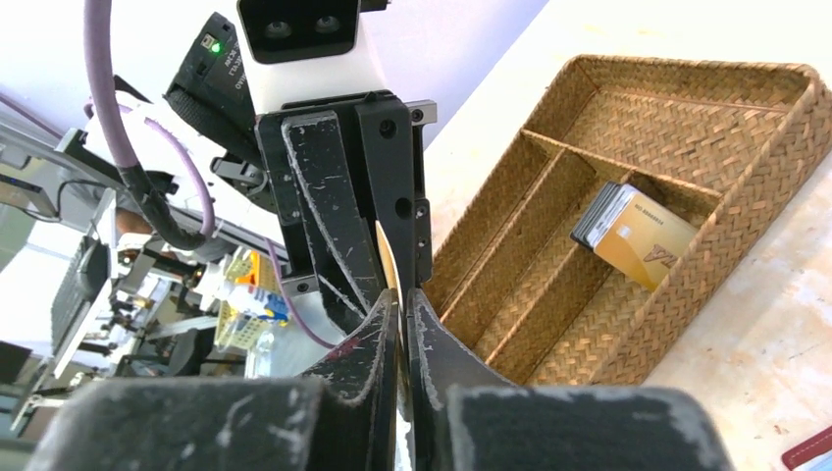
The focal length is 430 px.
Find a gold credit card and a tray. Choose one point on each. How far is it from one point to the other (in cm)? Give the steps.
Gold credit card: pixel (643, 240), depth ≈ 32.7 cm
Tray: pixel (705, 131), depth ≈ 37.9 cm
Difference in the image plane ≈ 13.0 cm
Depth difference = 37.9 − 32.7 = 5.2 cm
Straight-line distance = √(difference in the image plane² + depth difference²) = √(13.0² + 5.2²) = 14.0 cm
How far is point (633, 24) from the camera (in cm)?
51.5
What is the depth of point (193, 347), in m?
2.551
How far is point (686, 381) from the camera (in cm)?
31.1
